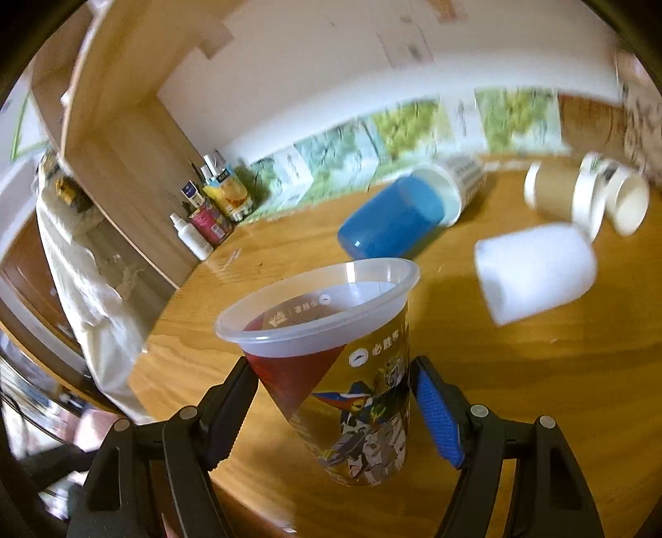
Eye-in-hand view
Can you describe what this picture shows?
A black two-fingered gripper is positioned around a colorful printed plastic cup on a wooden surface, with several other cups lying on their sides behind it and small bottles near a wooden shelf.
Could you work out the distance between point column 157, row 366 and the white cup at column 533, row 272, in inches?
20.6 in
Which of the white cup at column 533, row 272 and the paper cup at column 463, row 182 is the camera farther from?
the paper cup
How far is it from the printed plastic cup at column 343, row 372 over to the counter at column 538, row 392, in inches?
5.9 in
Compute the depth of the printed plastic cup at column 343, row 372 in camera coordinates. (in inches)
3.1 in
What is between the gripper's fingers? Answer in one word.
Cup
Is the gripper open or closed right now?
The gripper is open, with its fingers spread apart on either side of an object.
